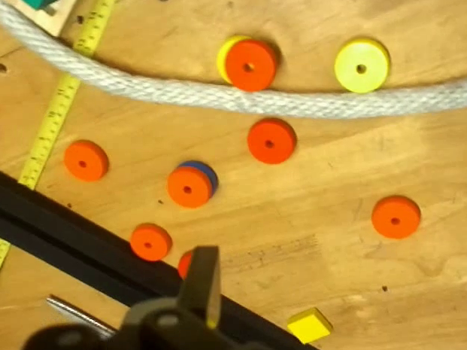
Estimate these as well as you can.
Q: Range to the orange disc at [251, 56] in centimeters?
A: It's about 37.9 cm away.
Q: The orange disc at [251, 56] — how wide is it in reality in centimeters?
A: Around 3.6 cm across.
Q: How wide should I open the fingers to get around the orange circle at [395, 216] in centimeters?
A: About 3.8 cm, judging by the image.
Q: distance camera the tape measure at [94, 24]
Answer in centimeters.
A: About 41.0 cm from the camera.
